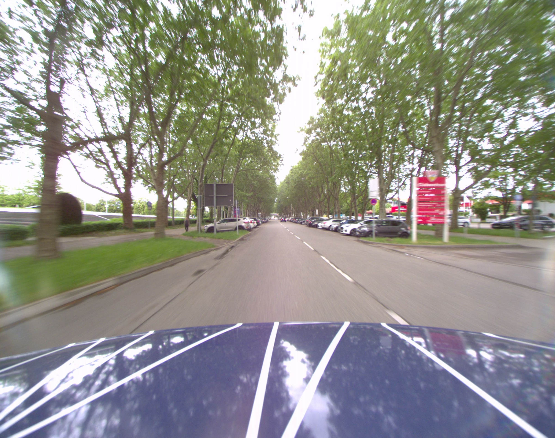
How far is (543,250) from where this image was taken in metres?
10.2

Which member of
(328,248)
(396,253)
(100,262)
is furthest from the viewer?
(328,248)

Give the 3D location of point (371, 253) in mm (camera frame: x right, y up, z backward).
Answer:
(4373, -1599, -9732)

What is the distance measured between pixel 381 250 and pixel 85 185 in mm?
23831

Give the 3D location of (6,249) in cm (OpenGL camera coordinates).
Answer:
(-1326, -147, -1014)

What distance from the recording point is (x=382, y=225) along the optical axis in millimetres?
16409

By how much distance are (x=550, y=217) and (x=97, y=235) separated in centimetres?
5876

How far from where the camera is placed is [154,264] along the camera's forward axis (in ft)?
21.5

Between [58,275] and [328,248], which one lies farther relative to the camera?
[328,248]

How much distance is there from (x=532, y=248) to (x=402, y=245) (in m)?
6.66

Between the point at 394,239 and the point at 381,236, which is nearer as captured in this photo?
the point at 394,239

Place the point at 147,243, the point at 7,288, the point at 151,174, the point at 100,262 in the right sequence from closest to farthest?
the point at 7,288, the point at 100,262, the point at 147,243, the point at 151,174

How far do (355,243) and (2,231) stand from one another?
20.7m

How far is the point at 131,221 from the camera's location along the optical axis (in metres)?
20.6

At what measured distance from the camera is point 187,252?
8282 millimetres

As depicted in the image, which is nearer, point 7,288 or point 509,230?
point 7,288

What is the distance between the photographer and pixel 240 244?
13153 millimetres

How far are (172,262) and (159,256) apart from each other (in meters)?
0.77

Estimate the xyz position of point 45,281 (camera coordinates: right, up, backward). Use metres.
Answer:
(-5.05, -1.37, -4.53)

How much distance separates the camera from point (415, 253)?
32.3ft

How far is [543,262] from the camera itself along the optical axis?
7638 millimetres

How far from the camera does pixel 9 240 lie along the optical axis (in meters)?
11.8

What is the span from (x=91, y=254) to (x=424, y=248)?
1470cm
